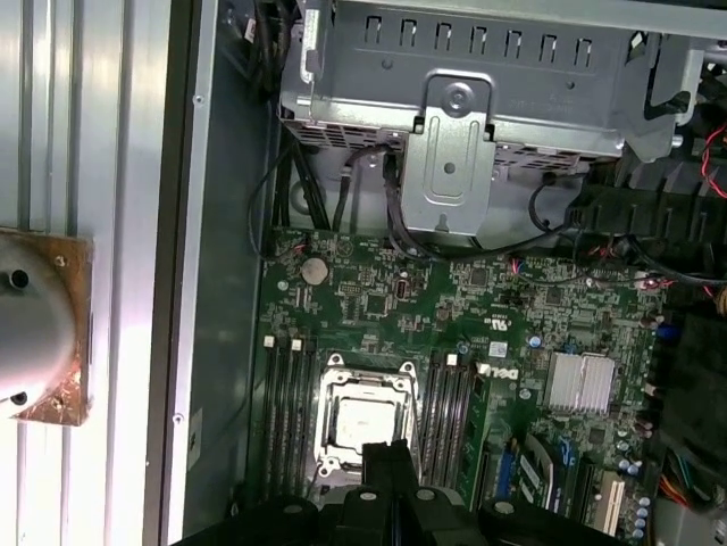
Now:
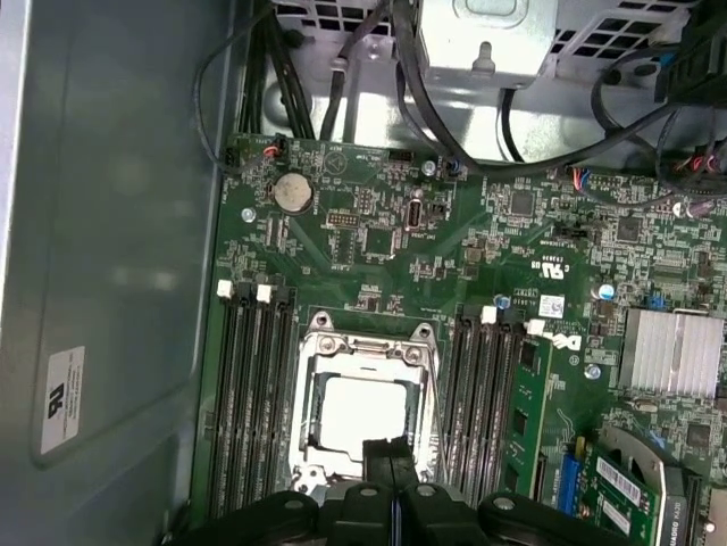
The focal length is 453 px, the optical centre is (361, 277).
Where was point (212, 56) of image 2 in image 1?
[256, 190]
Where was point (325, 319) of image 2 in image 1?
[338, 358]
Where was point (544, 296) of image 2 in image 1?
[493, 342]
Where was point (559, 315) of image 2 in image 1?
[503, 355]
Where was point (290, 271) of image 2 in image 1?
[313, 324]
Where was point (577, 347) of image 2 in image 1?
[515, 377]
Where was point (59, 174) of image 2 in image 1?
[202, 335]
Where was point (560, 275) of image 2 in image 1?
[504, 328]
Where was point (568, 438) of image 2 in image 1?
[507, 438]
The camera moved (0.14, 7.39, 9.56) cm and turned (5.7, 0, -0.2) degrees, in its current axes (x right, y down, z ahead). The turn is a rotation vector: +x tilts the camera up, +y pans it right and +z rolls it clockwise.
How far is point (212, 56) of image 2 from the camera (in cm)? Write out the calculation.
In image 1: (256, 190)
Lens distortion: small
With the camera's turn undone = (256, 190) rotated by (-5.7, 0, 0.2) degrees = (258, 236)
Parallax in y = 236 − 56 = 180 px
Pixels from centre = 236 − 277 = -41 px
Depth = (focal length × move down − pixels from centre × move ahead) ÷ parallax = (453 × 7.39 − (-41) × 9.56) ÷ 180 = (3347.67 − (-391.96)) ÷ 180 = 3739.63 ÷ 180 = 20.8 cm
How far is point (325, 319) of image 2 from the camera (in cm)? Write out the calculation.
In image 1: (338, 358)
Lens distortion: small
With the camera's turn undone = (338, 358) rotated by (-5.7, 0, 0.2) degrees = (337, 405)
Parallax in y = 405 − 319 = 86 px
Pixels from centre = 405 − 277 = 128 px
Depth = (focal length × move down − pixels from centre × move ahead) ÷ parallax = (453 × 7.39 − 128 × 9.56) ÷ 86 = (3347.67 − 1223.68) ÷ 86 = 2123.99 ÷ 86 = 24.7 cm
